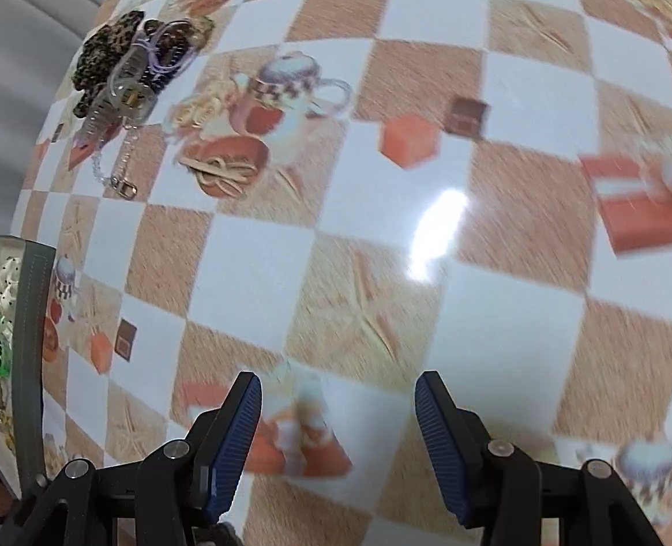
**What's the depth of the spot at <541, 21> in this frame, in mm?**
approximately 153 millimeters

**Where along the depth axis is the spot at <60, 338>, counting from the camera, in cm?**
approximately 24.2 centimeters

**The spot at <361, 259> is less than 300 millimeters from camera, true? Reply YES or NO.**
YES

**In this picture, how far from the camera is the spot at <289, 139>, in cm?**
approximately 19.1 centimeters

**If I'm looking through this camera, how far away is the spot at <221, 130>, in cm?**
approximately 20.9 centimeters

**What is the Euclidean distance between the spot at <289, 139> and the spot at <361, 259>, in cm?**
approximately 8.3 centimeters

